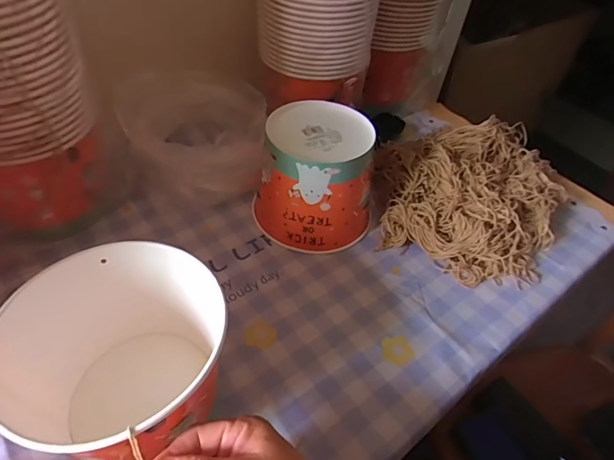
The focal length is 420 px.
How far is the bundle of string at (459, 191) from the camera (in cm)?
60.1
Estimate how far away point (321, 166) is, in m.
0.47
